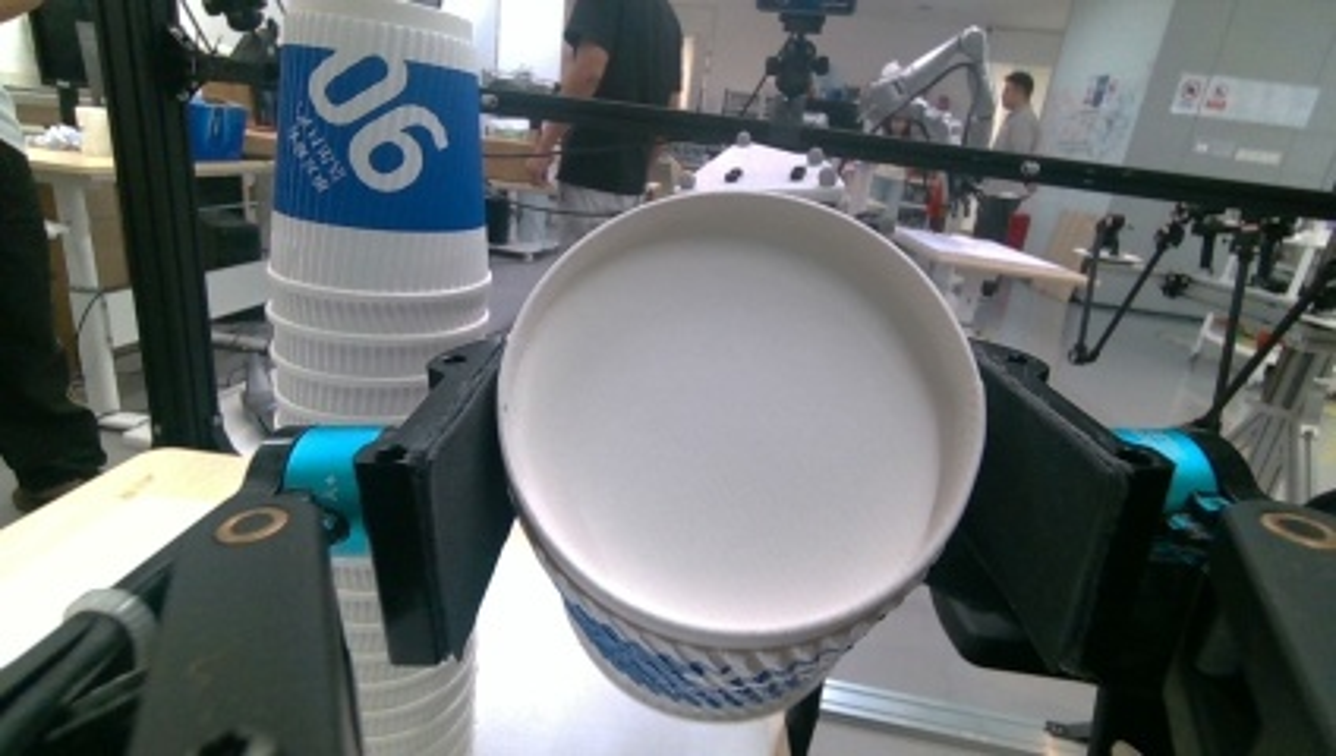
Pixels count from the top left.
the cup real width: 66 mm
